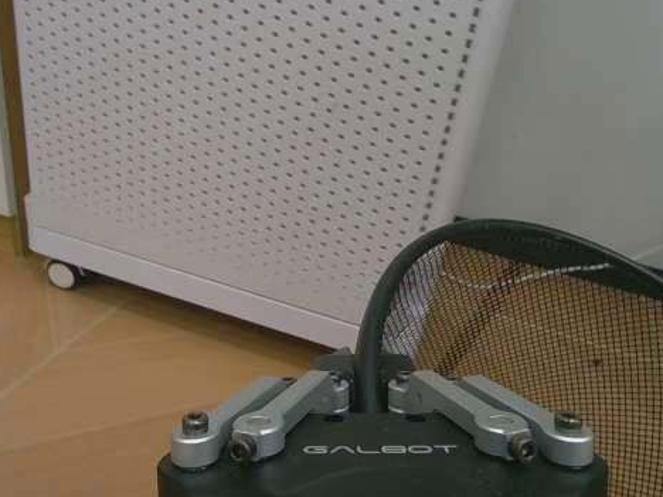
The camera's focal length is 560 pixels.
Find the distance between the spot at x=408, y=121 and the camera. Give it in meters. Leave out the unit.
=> 0.550
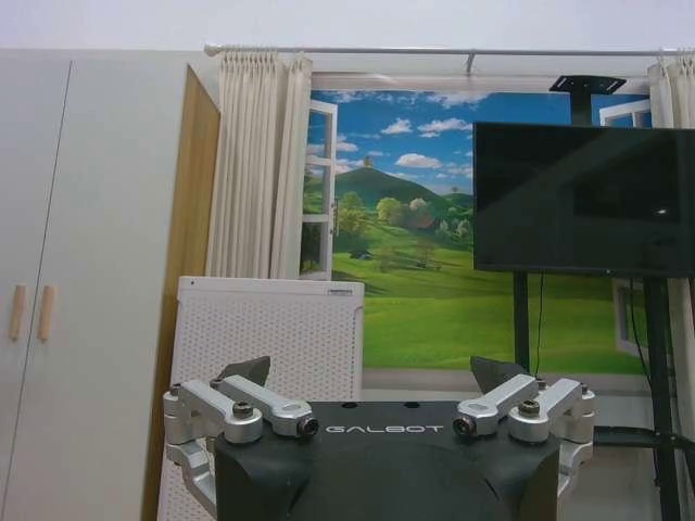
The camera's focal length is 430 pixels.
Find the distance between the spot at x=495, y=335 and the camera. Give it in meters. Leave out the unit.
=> 1.733
